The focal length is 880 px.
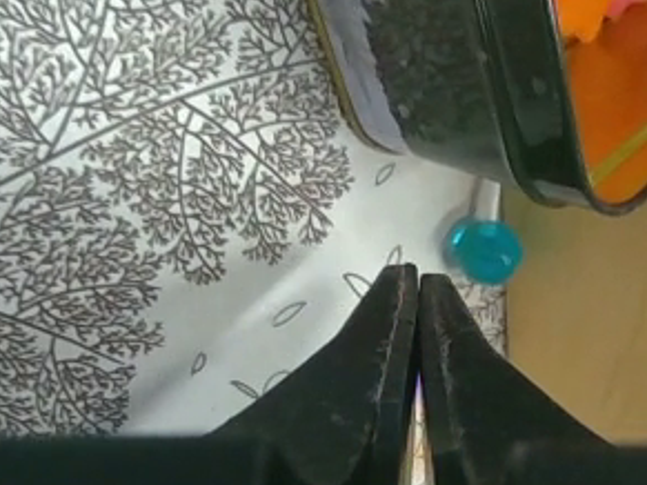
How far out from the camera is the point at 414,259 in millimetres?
184

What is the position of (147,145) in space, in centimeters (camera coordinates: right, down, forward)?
(-2.7, -1.5, 14.1)

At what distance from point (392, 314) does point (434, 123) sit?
33 mm

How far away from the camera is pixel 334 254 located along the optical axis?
171mm

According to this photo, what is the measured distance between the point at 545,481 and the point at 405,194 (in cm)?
14.6

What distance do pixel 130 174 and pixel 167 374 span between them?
1.45 inches

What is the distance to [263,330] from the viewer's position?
0.166 metres

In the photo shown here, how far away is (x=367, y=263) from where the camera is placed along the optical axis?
177mm

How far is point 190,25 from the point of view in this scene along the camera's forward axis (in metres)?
0.139

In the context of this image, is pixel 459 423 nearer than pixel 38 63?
Yes

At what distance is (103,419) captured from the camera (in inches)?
5.96

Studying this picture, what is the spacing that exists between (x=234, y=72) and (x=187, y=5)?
0.54 inches

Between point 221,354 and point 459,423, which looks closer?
point 459,423

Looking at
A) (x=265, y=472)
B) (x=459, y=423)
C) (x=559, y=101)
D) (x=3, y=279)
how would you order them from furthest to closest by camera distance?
(x=3, y=279)
(x=559, y=101)
(x=459, y=423)
(x=265, y=472)

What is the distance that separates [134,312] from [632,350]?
104mm

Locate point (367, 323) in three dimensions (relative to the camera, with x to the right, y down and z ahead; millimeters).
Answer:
(6, 11, 117)

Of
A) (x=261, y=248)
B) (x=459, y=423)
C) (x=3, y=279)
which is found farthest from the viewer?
(x=261, y=248)

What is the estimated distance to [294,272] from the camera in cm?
16.6

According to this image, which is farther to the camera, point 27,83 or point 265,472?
point 27,83

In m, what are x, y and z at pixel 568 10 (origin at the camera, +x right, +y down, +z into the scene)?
(0.050, -0.047, 0.172)

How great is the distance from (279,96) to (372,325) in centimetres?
5.4

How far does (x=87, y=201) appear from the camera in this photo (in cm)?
13.8

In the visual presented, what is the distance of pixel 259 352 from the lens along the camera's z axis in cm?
16.7
